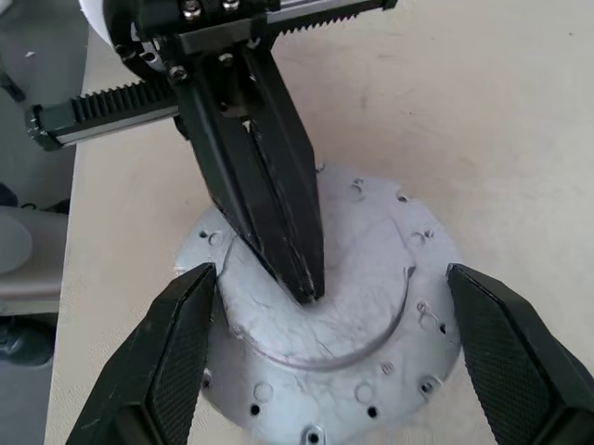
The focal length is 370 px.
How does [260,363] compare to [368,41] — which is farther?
[368,41]

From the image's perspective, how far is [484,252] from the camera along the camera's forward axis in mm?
144

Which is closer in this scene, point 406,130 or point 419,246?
point 419,246

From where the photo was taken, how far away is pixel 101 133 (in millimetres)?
110

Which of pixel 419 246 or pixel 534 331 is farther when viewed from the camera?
pixel 419 246

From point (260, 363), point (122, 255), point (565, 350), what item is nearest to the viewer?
point (565, 350)

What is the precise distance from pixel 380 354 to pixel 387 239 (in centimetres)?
3.1

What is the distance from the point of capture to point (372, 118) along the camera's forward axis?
0.182 metres

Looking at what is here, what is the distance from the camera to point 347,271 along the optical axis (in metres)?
0.101

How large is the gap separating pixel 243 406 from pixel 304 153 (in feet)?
0.210

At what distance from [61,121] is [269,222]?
6.7 centimetres

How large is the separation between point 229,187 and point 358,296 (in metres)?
0.043

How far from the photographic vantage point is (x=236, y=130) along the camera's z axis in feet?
0.299

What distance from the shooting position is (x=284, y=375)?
88 millimetres

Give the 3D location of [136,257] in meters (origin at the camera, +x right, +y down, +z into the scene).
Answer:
(-0.064, 0.015, 0.151)

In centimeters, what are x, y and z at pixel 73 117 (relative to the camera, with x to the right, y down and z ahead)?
(-6.1, -2.9, 10.2)

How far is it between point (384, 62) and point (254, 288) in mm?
159

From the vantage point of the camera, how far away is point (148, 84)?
0.111 m

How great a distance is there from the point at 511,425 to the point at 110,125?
123mm

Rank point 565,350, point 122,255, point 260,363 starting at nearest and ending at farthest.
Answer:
point 565,350 < point 260,363 < point 122,255

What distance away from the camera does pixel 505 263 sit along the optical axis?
141mm

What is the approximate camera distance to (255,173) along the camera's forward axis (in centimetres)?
8.8

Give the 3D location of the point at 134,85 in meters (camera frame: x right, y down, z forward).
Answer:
(-0.047, -0.040, 0.109)
